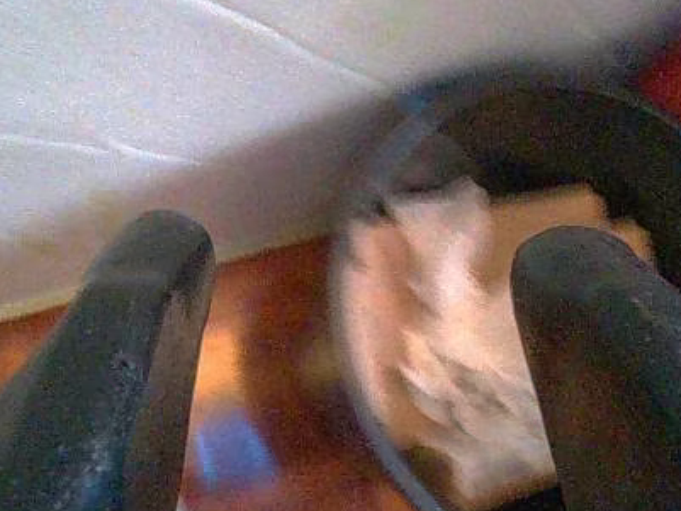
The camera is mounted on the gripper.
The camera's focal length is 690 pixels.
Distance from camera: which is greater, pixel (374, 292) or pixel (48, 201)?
Pixel (374, 292)
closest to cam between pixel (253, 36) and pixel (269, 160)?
Pixel (253, 36)
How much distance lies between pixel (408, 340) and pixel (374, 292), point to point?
About 3.7 centimeters
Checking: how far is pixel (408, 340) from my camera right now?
About 44.2 centimeters
